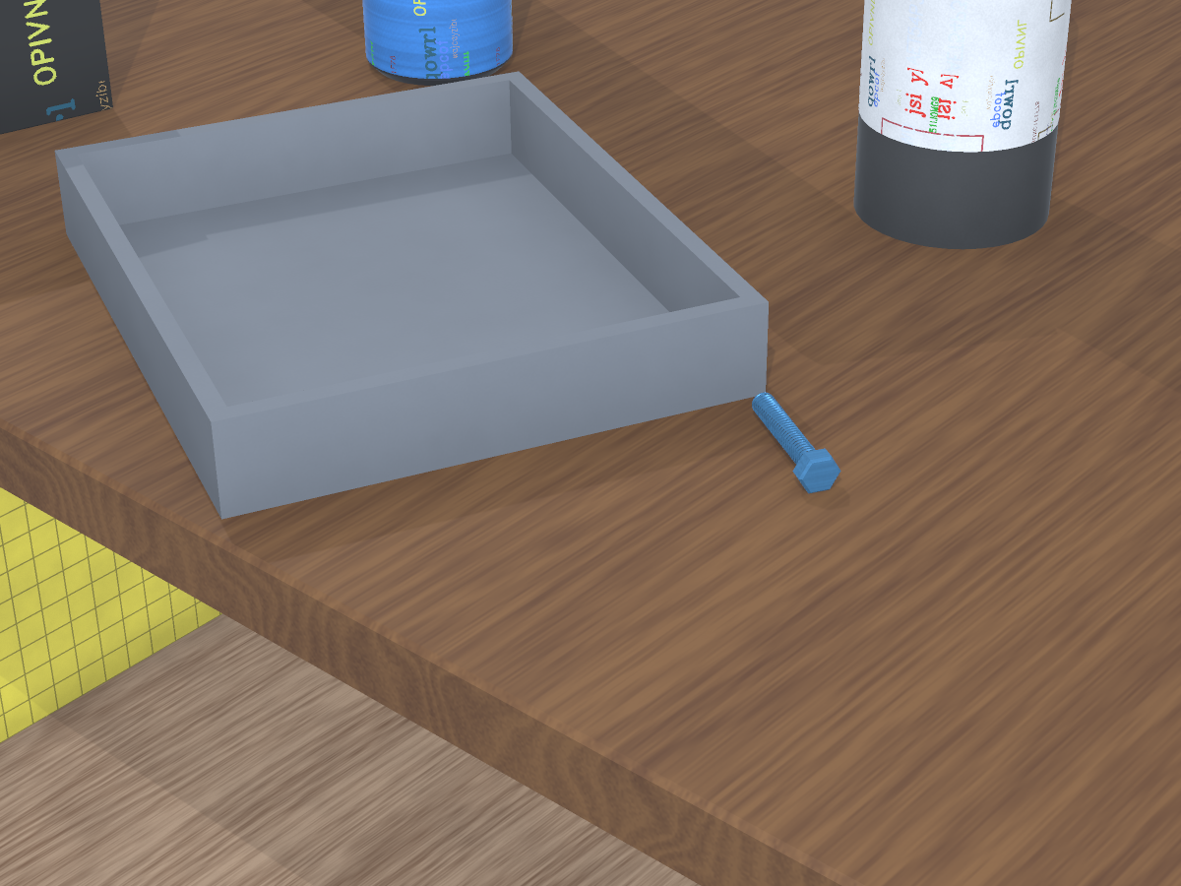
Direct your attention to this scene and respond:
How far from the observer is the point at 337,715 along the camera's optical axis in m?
1.767

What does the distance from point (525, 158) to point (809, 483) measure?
262 mm

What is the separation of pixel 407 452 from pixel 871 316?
0.191m

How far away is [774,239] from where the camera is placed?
0.878m

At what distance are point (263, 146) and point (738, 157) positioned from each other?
195 mm

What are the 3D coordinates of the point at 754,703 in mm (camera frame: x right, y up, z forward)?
(45, -72, 631)

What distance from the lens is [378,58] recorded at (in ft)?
3.327

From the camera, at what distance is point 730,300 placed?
76.0cm

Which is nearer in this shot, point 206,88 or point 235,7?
point 206,88

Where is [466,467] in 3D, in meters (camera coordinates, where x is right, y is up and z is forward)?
(-0.040, -0.008, 0.738)

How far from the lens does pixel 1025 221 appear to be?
0.872 meters

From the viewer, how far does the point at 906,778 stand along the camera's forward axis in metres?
0.603

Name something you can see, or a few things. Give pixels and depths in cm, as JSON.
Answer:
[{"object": "tray", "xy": [399, 284], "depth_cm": 84.2}]

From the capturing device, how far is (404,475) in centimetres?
73.3

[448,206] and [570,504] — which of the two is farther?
[448,206]

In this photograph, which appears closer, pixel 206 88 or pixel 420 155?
pixel 420 155

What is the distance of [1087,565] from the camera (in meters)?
0.687

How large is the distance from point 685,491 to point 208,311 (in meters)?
0.205
